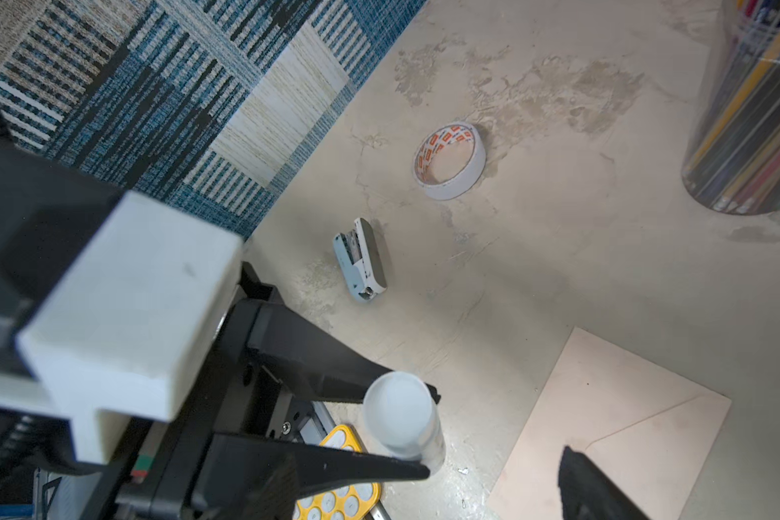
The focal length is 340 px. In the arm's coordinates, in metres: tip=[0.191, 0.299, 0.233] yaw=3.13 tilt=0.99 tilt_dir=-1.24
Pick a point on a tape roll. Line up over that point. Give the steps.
Tape roll: at (456, 132)
Where the gripper would land: (550, 461)
Gap right in the picture ≈ -0.058 m
Gap up in the picture ≈ 0.348 m
Picture right, in the arm's axes = (cos(yaw), sin(yaw)) = (cos(3.13), sin(3.13)) = (-1.000, 0.012)
Picture up, in the arm's axes = (-sin(yaw), cos(yaw)) = (-0.012, -1.000)
Move = gap right * picture right + gap up * picture up = -0.058 * (-1.000, 0.012) + 0.348 * (-0.012, -1.000) = (0.054, -0.349) m
Goal = tip + move = (0.191, 0.299) + (0.054, -0.349) = (0.245, -0.050) m
Distance to move = sqrt(0.054^2 + (-0.349)^2) = 0.353 m
Lined up already (within 0.02 m)? 0.353 >= 0.02, so no
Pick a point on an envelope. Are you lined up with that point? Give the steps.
Envelope: at (614, 408)
Where the gripper would land: (550, 461)
Gap right in the picture ≈ 0.055 m
Gap up in the picture ≈ 0.036 m
Picture right, in the arm's axes = (cos(yaw), sin(yaw)) = (cos(3.13), sin(3.13)) = (-1.000, 0.012)
Picture up, in the arm's axes = (-sin(yaw), cos(yaw)) = (-0.012, -1.000)
Move = gap right * picture right + gap up * picture up = 0.055 * (-1.000, 0.012) + 0.036 * (-0.012, -1.000) = (-0.055, -0.035) m
Goal = tip + move = (0.191, 0.299) + (-0.055, -0.035) = (0.136, 0.264) m
Distance to move = sqrt((-0.055)^2 + (-0.035)^2) = 0.065 m
Lined up (within 0.02 m)? 0.065 >= 0.02, so no
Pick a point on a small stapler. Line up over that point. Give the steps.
Small stapler: at (356, 248)
Where the gripper would land: (550, 461)
Gap right in the picture ≈ -0.196 m
Gap up in the picture ≈ 0.225 m
Picture right, in the arm's axes = (cos(yaw), sin(yaw)) = (cos(3.13), sin(3.13)) = (-1.000, 0.012)
Picture up, in the arm's axes = (-sin(yaw), cos(yaw)) = (-0.012, -1.000)
Move = gap right * picture right + gap up * picture up = -0.196 * (-1.000, 0.012) + 0.225 * (-0.012, -1.000) = (0.193, -0.227) m
Goal = tip + move = (0.191, 0.299) + (0.193, -0.227) = (0.384, 0.072) m
Distance to move = sqrt(0.193^2 + (-0.227)^2) = 0.298 m
Lined up already (within 0.02 m)? 0.298 >= 0.02, so no
